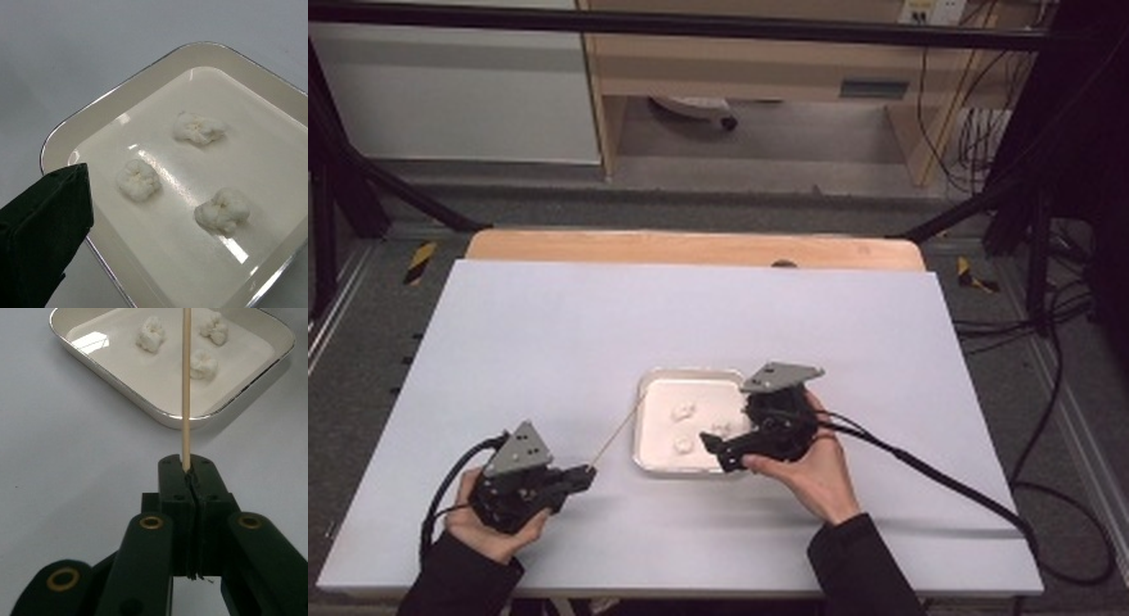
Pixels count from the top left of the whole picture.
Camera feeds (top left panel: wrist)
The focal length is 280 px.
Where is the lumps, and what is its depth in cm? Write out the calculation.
Position in the image: (222, 211)
Opposite edges: (205, 227), (244, 198)
Size in pixels = sqrt((244 - 205)**2 + (227 - 198)**2) = 49 px
Physical size ~ 2.5 cm
Distance = focal length * physical size / size in pixels = 280 * 2.5 / 49 = 14.3 cm
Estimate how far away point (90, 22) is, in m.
0.271
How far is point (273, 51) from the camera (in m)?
0.227
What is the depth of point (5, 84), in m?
0.231
